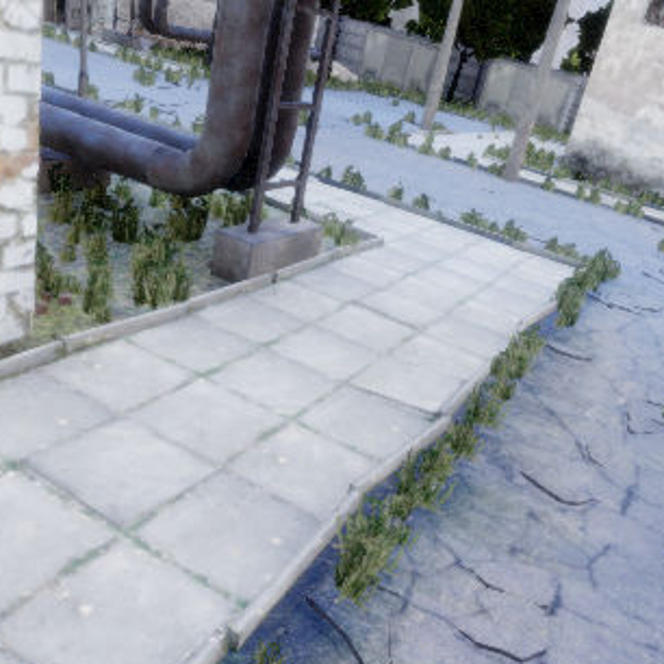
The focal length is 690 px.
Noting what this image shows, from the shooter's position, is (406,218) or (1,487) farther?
(406,218)

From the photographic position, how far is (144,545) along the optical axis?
4444 mm

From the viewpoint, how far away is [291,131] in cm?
944

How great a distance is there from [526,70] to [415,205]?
32441 millimetres

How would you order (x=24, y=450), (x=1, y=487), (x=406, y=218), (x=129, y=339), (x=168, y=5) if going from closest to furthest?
(x=1, y=487) < (x=24, y=450) < (x=129, y=339) < (x=406, y=218) < (x=168, y=5)

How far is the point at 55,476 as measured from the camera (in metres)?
4.82

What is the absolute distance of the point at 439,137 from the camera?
28306mm

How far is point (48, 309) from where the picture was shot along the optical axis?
23.6 ft

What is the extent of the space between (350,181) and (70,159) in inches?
256

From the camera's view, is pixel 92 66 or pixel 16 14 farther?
pixel 92 66

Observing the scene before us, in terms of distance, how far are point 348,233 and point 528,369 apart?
4108 millimetres

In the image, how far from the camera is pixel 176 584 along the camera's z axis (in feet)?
13.8

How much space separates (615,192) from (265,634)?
23.7 meters

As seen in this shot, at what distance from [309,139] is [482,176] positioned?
43.5 feet

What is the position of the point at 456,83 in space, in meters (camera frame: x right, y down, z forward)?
(8.10, -15.86, 44.45)

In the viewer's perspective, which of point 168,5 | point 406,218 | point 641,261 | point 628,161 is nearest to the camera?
point 406,218

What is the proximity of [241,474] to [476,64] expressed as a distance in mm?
47944

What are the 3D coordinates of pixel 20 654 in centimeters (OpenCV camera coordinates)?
(-158, 165, 359)

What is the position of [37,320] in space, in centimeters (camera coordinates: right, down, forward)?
(-285, -11, 694)

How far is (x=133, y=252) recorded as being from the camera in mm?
9148

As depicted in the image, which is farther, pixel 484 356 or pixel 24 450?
pixel 484 356

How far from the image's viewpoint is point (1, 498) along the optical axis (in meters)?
4.59

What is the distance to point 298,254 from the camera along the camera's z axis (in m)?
9.63
